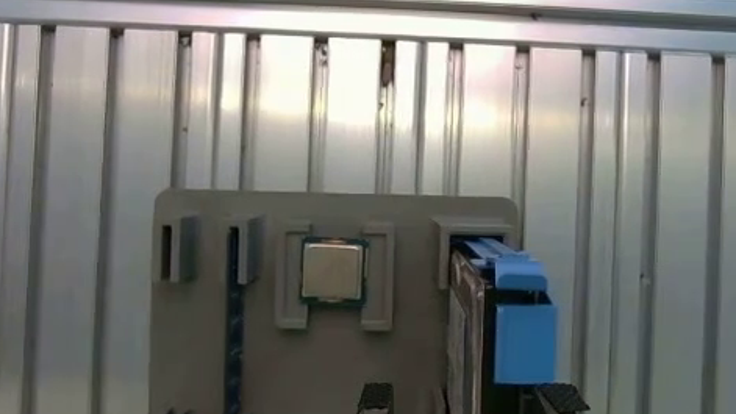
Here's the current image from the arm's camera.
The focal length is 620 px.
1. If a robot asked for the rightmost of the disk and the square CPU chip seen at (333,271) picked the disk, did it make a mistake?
No
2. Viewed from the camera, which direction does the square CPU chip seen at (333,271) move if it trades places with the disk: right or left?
Right
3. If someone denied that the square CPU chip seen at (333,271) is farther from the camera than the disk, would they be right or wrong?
Wrong
